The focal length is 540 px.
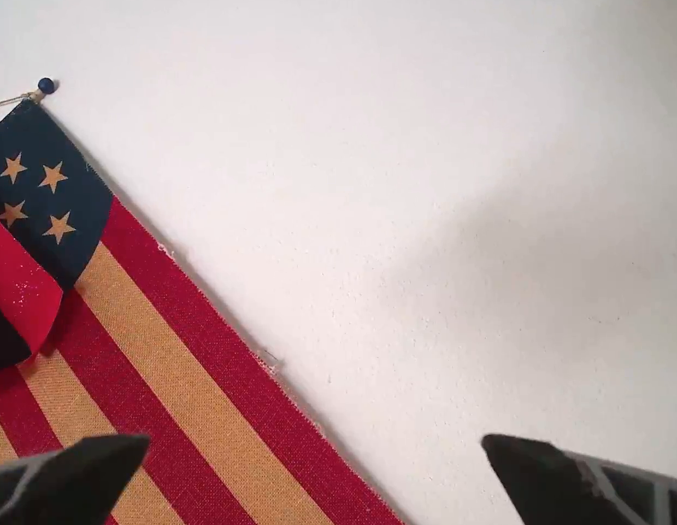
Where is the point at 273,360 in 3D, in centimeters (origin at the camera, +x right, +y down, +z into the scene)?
(-5.8, 8.8, 47.9)

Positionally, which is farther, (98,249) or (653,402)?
(98,249)

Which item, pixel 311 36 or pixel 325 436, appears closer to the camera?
pixel 325 436

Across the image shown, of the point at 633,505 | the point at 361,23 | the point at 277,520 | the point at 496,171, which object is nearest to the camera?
the point at 633,505

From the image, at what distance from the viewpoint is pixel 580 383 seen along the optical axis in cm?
44.6

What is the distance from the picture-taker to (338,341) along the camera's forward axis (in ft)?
1.576

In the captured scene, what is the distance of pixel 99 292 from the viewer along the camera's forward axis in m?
0.512

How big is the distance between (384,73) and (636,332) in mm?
358

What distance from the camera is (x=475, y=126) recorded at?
0.543 meters

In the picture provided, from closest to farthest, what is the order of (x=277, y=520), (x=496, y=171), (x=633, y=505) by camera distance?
(x=633, y=505), (x=277, y=520), (x=496, y=171)

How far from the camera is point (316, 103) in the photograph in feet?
1.872

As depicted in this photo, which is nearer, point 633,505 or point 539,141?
point 633,505

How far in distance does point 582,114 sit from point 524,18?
0.439ft

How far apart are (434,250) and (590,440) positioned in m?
0.214

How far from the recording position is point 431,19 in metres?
0.594

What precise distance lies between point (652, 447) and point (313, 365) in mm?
298

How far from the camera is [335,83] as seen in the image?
1.895ft

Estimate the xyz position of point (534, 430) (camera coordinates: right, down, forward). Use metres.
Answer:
(0.166, 0.140, 0.436)

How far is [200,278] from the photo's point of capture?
1.693ft

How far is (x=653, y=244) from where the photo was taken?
1.583 ft

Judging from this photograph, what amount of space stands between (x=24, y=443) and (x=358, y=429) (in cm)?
32.0

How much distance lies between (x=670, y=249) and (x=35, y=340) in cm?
60.5

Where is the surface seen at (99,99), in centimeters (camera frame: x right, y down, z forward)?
(-27.9, -19.5, 60.7)
